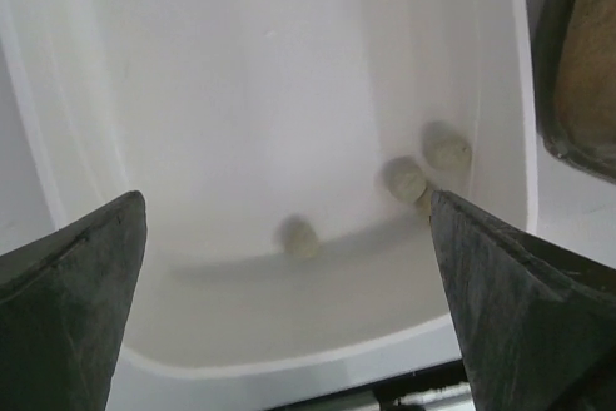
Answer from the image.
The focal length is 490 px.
**Say whether the arm needs to shift left or right to align with the white tub seen at (54,166).
[1] left
[2] right**
1

**Estimate how much forward motion is left before the fingertips draw level with the white tub seen at (54,166).
[1] 4 inches
[2] 2 inches**
1

